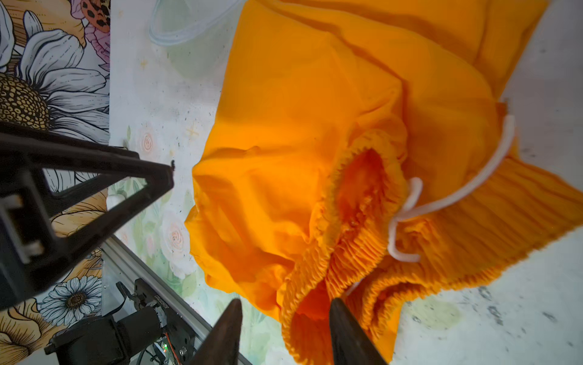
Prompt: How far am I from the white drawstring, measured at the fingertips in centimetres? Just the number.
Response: 9.0

